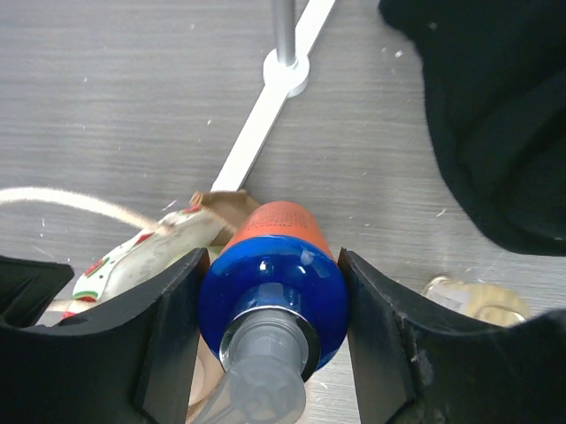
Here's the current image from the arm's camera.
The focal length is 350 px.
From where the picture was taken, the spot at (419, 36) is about 0.40 metres away.
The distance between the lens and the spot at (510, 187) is 0.31 metres.
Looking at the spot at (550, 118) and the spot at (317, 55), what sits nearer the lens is the spot at (550, 118).
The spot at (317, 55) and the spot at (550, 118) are 0.29 metres apart.
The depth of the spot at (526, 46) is 0.24 metres.
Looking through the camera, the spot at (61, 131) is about 0.49 metres away.
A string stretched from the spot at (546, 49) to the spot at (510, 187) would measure 0.12 metres.
